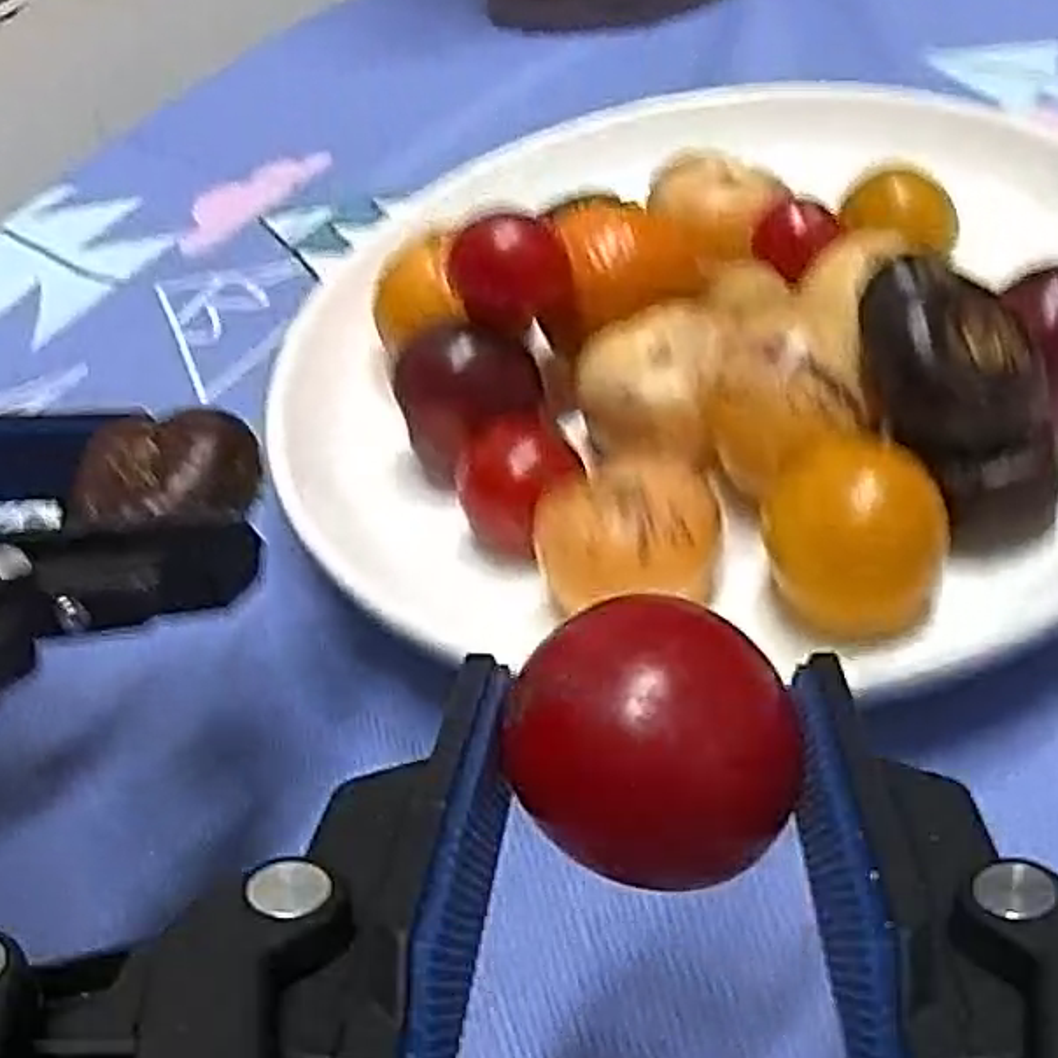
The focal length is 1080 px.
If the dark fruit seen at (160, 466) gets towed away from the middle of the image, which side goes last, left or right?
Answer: right
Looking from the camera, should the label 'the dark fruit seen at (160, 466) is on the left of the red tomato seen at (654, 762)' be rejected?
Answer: no
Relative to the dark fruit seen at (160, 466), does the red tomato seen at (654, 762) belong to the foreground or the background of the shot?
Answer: the foreground
